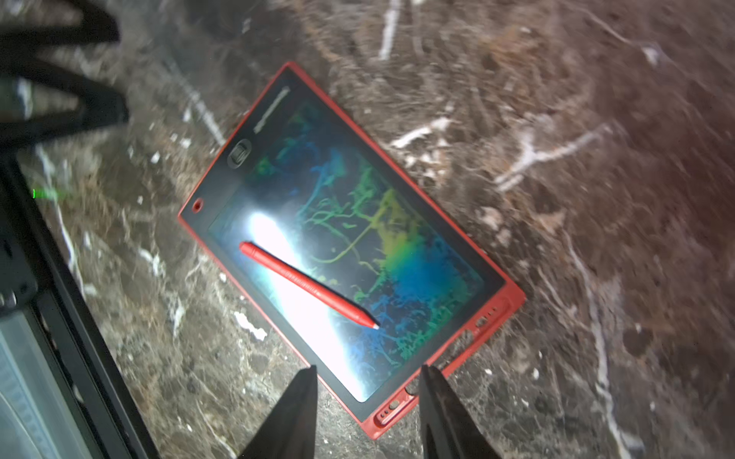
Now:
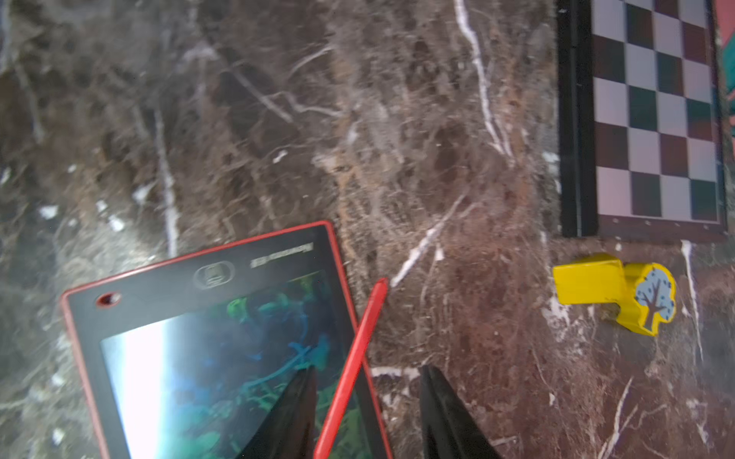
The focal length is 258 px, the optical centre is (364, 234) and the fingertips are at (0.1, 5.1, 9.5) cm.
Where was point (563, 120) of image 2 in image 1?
out of view
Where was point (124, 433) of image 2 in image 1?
[246, 274]
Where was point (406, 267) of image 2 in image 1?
[389, 33]
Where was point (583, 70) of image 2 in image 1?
out of view
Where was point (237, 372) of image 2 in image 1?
[288, 208]
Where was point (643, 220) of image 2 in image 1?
out of view
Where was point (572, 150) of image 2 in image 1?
out of view
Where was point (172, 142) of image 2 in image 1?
[184, 70]
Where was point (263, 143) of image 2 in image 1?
[232, 25]
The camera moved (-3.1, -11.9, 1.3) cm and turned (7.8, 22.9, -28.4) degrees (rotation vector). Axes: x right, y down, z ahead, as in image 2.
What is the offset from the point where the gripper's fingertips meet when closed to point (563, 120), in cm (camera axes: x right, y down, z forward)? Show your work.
Same point in image 1: out of view, so can't triangulate
Estimated depth ≈ 21.9 cm
Right of the camera ≈ 16.9 cm
Down from the camera ≈ -9.0 cm
From the fingertips = (right, down, depth) - fingertips = (16.9, -9.0, 21.9) - (0.1, 5.1, 9.5) = (16.8, -14.1, 12.4) cm
Would the fingertips close on that exact spot? no
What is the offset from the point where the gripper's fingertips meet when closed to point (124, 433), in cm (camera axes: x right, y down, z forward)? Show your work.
Same point in image 1: (246, 274)
Lens distortion: small
Without the rotation = (246, 274) rotated by (-7.8, -22.9, 28.4) degrees = (65, 214)
Shift in y = 214 - 433 = -219 px
Pixels from centre = 214 - 234 = -20 px
Depth = (focal length × move down - pixels from centre × move ahead) / shift = (258 × (-11.9) - (-20) × 1.3) / (-219) = (-3070.2 - (-26)) / (-219) = -3044.2 / (-219) = 13.9 cm
Right of the camera ≈ -13.0 cm
Down from the camera ≈ 10.0 cm
From the fingertips = (right, down, depth) - fingertips = (-13.0, 10.0, 13.9) - (0.1, 5.1, 9.5) = (-13.1, 4.9, 4.4) cm
Would the fingertips close on that exact spot? no
